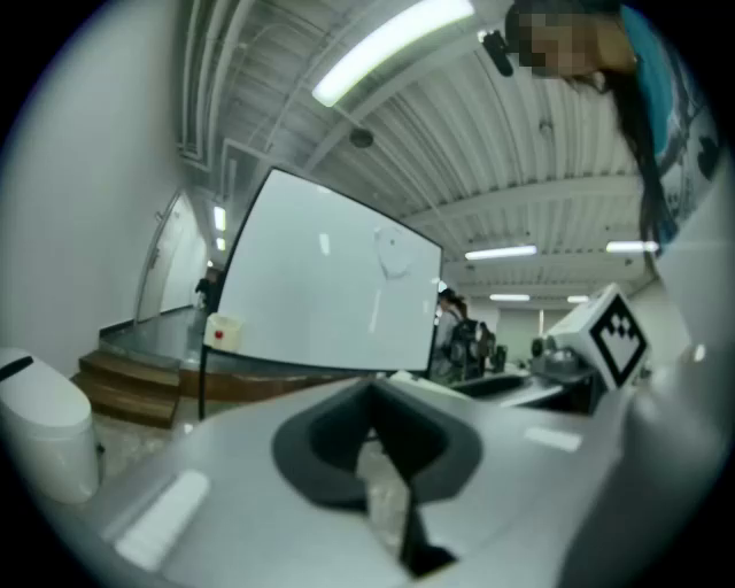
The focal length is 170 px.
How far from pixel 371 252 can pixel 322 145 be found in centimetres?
163.7

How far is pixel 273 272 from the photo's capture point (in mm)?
695

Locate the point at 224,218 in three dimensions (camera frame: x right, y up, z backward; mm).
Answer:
(-3086, 1612, -2890)

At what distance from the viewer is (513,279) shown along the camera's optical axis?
4076 millimetres

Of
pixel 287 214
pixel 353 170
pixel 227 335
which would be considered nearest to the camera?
pixel 227 335

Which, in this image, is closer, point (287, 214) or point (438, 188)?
point (287, 214)

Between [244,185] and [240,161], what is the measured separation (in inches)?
20.91

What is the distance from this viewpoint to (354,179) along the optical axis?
215.7cm

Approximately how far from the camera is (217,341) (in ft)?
1.605

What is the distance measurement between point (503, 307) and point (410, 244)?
5605 millimetres

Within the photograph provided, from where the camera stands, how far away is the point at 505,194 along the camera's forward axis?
1627 mm

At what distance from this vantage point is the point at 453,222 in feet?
8.546

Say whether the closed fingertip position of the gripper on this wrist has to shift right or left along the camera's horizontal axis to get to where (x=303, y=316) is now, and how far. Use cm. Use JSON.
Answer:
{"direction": "left", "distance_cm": 30.1}

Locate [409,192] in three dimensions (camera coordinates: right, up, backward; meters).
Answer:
(0.570, 1.445, -2.217)

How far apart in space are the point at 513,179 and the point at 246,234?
267.8 cm

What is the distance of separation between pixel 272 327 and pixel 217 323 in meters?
0.223

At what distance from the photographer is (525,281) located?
397.1 centimetres

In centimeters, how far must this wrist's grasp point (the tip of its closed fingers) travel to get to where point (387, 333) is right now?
86.4

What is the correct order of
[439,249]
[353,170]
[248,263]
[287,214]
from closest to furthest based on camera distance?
1. [248,263]
2. [287,214]
3. [439,249]
4. [353,170]

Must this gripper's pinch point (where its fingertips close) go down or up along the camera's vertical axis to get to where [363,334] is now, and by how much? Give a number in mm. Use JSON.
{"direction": "down", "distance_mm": 158}

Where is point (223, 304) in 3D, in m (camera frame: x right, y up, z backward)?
(-0.598, -0.045, -0.588)

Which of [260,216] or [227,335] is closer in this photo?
[227,335]

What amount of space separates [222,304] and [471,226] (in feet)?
10.802

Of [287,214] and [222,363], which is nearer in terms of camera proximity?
[287,214]

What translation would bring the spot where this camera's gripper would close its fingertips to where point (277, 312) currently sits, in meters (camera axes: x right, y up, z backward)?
(-0.402, -0.028, -0.580)

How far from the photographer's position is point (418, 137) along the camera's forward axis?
4.478 ft

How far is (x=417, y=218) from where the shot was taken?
2668mm
